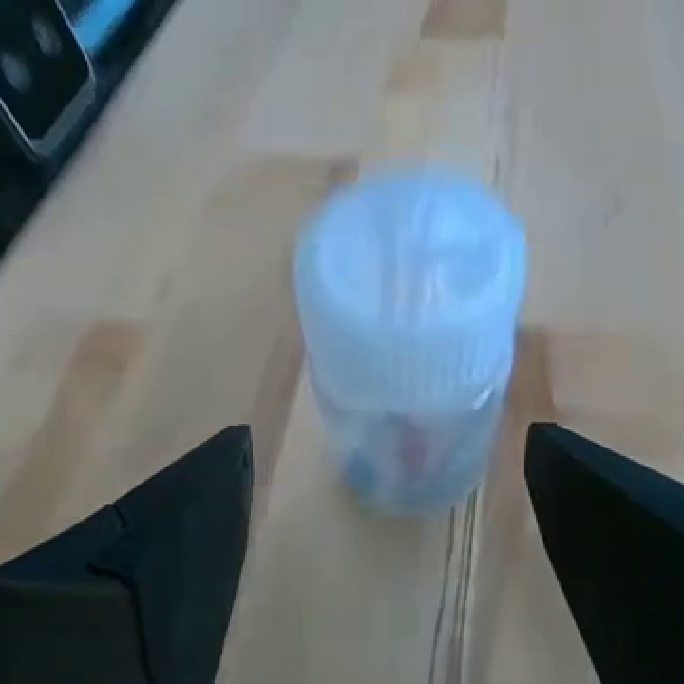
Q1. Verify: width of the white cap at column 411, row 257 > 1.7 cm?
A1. Yes

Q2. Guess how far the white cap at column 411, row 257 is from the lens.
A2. Around 83 mm

